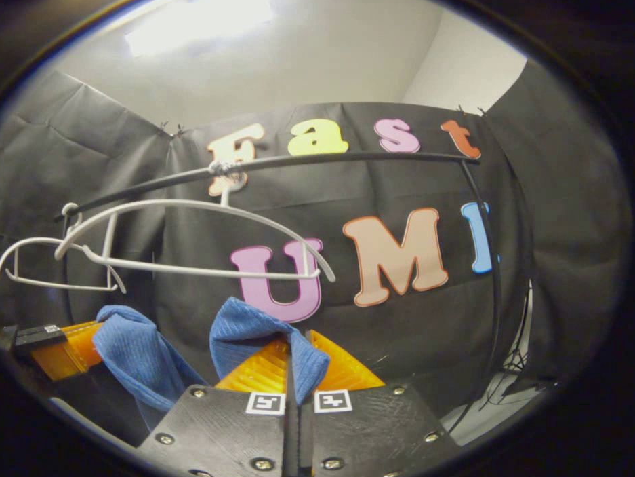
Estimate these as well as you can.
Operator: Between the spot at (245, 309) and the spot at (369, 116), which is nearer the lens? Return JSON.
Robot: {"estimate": "spot at (245, 309)"}
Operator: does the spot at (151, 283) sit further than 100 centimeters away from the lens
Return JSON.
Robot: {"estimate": false}
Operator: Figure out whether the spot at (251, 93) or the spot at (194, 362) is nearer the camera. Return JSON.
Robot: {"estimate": "spot at (194, 362)"}
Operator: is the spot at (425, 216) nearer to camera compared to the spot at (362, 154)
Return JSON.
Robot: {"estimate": false}
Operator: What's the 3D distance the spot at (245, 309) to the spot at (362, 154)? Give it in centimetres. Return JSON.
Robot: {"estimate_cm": 31.9}
